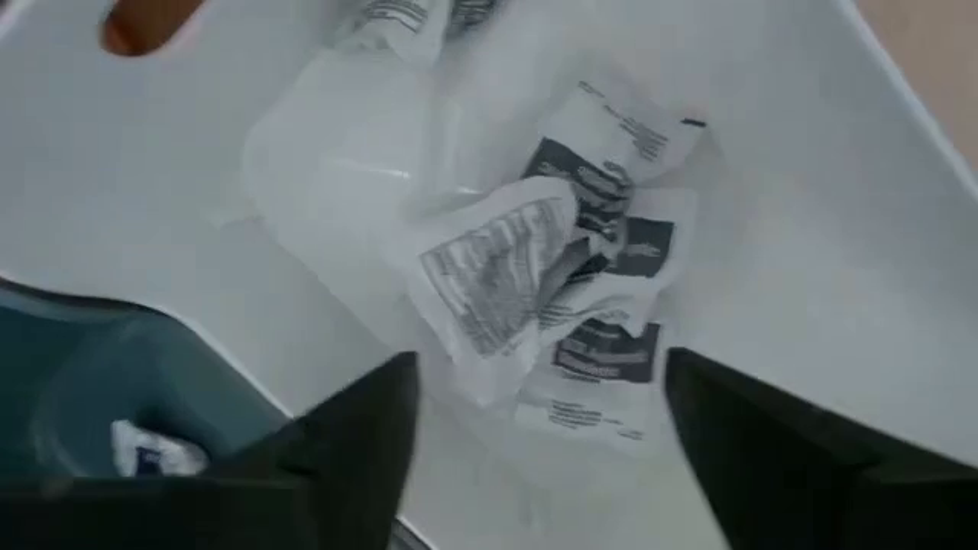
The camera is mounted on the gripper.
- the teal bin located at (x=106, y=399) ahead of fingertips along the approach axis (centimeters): 6.5
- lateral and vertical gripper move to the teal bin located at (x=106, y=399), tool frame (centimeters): left: 16.0 / down: 5.3
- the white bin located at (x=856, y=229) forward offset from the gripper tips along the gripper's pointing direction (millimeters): 51
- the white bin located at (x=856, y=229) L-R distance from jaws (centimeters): right: 10.2
